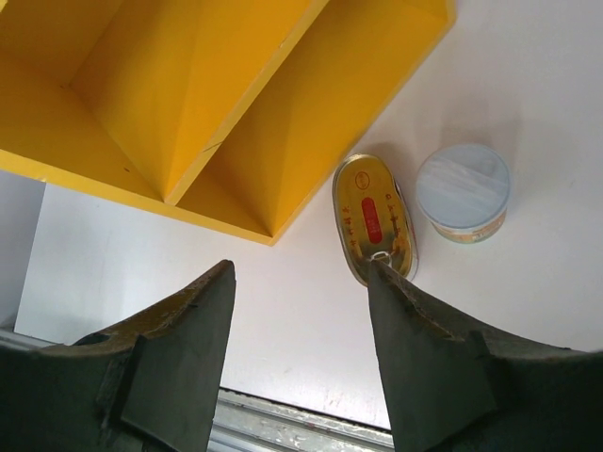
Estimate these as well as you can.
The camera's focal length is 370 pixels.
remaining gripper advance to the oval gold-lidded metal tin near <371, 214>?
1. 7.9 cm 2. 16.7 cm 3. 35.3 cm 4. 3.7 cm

2.

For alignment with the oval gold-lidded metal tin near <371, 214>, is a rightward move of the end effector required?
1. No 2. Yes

2.

